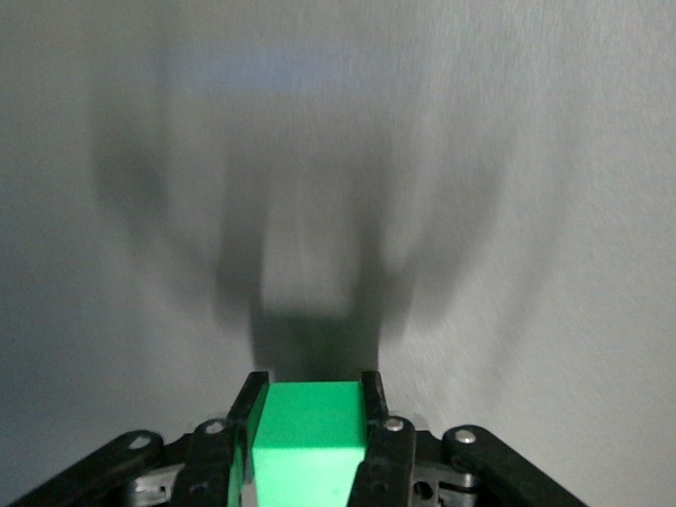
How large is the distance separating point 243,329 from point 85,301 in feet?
0.210

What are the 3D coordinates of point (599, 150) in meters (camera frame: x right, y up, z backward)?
(0.082, 0.034, -0.129)

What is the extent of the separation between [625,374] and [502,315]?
0.181 feet

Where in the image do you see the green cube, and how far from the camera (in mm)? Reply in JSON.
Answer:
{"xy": [310, 440], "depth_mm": 122}

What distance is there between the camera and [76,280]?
158 mm

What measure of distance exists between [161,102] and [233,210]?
4.2 cm

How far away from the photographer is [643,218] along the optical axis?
0.447 ft

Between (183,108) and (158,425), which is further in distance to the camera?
(158,425)

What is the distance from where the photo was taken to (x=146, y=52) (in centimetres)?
12.9

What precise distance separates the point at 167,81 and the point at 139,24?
18 mm

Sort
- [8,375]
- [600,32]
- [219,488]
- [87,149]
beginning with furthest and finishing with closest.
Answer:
[8,375] > [87,149] > [600,32] > [219,488]

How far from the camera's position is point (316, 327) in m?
0.160

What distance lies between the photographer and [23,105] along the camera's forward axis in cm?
13.7

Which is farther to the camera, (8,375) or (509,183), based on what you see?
(8,375)

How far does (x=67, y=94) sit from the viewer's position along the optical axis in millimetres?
135

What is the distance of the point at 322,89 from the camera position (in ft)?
0.423

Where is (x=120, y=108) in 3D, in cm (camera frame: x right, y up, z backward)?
(-7.3, 5.0, -13.5)

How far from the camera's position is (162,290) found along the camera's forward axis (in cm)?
15.9
